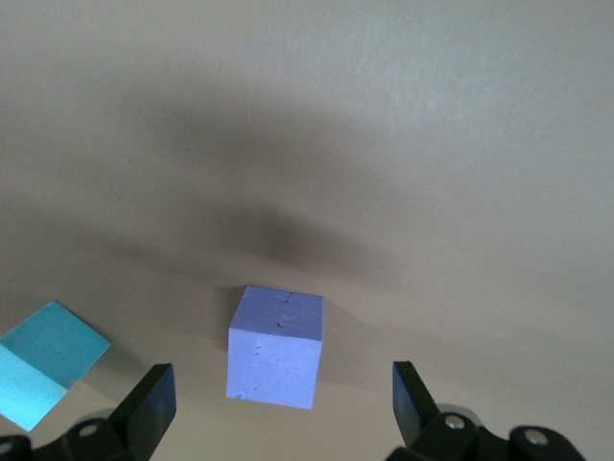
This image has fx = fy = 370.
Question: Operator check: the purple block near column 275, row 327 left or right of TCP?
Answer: left

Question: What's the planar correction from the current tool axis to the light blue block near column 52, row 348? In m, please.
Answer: 0.188 left, then 0.045 down

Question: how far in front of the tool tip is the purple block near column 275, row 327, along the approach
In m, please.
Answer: 0.087

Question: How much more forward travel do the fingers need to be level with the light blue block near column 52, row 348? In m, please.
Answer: 0.120

